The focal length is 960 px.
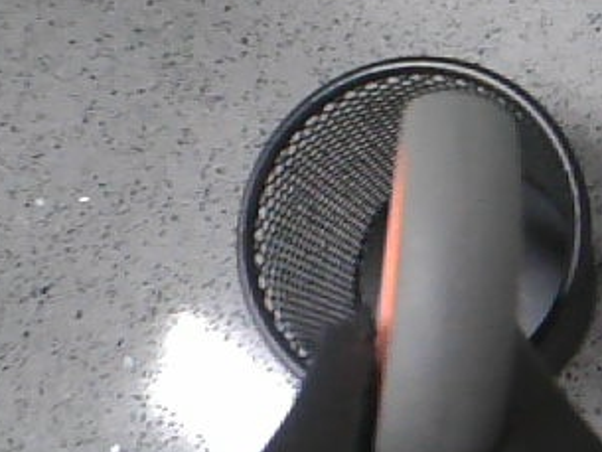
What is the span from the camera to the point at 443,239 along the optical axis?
0.079 metres

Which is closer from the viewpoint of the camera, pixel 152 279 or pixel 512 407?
pixel 512 407

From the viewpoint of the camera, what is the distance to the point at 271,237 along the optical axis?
10.35 inches

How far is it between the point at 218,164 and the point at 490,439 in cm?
29.1

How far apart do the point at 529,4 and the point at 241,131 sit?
0.117m

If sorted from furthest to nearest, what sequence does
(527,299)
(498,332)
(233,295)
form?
1. (233,295)
2. (527,299)
3. (498,332)

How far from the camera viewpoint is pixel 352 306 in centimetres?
32.6

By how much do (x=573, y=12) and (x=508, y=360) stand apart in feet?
0.915

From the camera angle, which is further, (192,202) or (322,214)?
(192,202)

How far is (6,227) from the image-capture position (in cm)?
39.2

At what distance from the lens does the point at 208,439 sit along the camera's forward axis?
0.348 m

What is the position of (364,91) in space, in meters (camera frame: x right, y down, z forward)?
(0.017, -0.036, 0.257)

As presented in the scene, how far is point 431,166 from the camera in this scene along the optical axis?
83 millimetres

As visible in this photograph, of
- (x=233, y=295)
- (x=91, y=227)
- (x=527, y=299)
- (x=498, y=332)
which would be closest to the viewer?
(x=498, y=332)

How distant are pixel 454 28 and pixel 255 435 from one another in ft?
0.524

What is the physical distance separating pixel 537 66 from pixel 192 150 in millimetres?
134

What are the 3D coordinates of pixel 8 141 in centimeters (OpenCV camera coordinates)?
(-11.4, -3.4, 39.9)

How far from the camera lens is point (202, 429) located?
1.147ft

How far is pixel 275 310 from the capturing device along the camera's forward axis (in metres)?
0.252

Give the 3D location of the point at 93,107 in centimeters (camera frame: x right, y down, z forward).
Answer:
(-8.1, -4.7, 39.0)

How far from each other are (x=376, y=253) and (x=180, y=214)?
0.079m

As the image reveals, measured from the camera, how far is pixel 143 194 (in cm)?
37.6

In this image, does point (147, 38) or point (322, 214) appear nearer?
point (322, 214)
